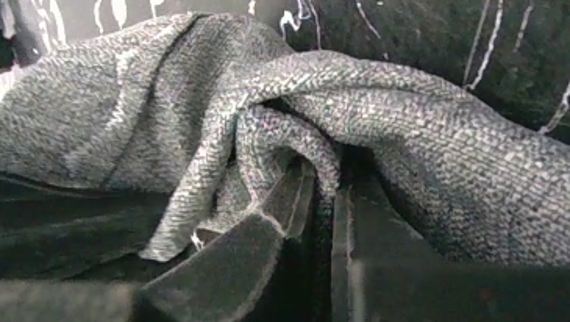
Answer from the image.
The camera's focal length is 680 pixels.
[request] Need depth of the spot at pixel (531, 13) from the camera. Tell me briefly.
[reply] Roughly 10.3 cm.
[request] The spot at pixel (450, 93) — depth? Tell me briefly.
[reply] The camera is 11.3 cm from the spot at pixel (450, 93).
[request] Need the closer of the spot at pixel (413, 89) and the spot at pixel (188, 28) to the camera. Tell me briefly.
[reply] The spot at pixel (413, 89), it seems.
